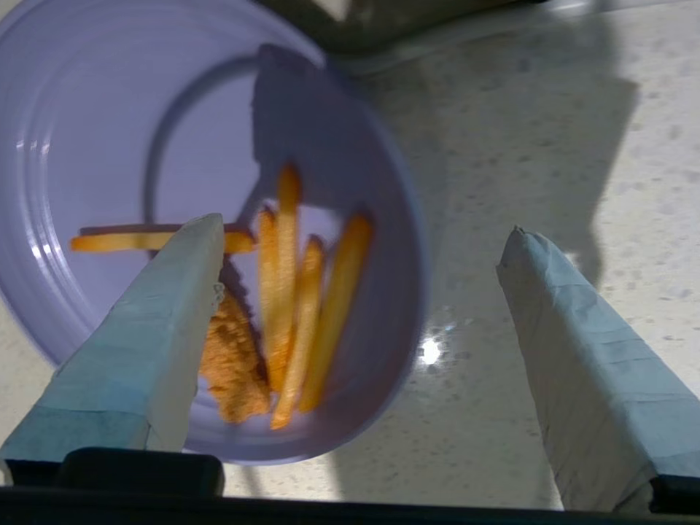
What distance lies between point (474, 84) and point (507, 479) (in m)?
0.163

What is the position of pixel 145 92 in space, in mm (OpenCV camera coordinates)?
(-75, -62, 166)

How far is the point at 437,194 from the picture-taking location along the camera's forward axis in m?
0.161

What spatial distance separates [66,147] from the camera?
183 mm

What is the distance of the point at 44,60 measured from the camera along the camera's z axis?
6.48 inches

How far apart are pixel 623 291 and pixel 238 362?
148 millimetres

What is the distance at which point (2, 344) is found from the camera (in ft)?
0.853

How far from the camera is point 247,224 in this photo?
0.182m

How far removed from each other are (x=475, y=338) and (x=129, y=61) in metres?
0.162

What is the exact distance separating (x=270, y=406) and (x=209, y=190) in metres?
0.100

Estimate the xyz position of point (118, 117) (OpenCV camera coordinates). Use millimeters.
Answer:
(-89, -55, 173)

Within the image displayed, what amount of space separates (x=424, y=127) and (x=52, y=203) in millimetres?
160

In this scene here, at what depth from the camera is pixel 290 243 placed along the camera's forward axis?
0.177 metres

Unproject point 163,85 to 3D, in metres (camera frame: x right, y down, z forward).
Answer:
(-0.067, -0.063, 0.163)

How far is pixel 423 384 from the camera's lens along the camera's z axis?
196mm

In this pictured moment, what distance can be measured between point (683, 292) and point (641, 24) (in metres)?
0.083

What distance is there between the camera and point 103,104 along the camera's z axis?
0.172 metres

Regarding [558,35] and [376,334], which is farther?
[376,334]

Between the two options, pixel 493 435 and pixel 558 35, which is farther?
pixel 493 435

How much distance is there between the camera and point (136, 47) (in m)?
0.158
